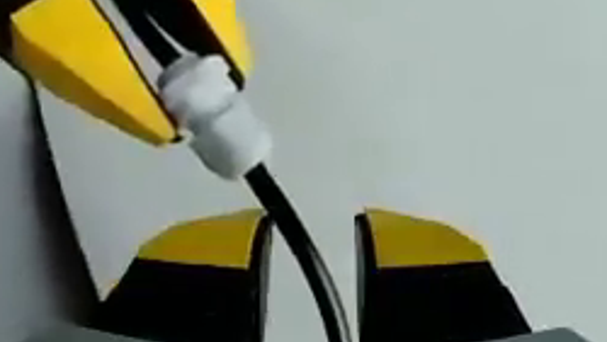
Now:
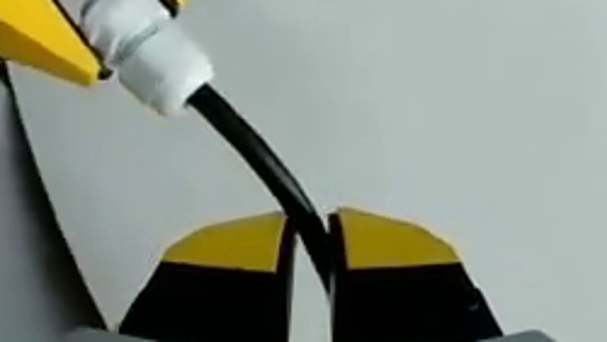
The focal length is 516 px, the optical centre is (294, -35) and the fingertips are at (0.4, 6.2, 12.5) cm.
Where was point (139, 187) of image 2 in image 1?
[148, 191]
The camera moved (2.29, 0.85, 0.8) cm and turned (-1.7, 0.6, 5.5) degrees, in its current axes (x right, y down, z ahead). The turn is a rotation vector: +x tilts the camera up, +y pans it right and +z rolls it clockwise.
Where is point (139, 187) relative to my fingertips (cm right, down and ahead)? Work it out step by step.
In image 1: (148, 191)
Lens distortion: too large to triangulate
Depth by eye: about 28.1 cm
Right of the camera: about -9.4 cm
Down from the camera: about 13.5 cm
From the fingertips = (right, down, depth) - fingertips = (-9.4, 13.5, 28.1) - (0.4, 6.2, 12.5) = (-9.8, 7.3, 15.6) cm
Is that point where the fingertips would close? no
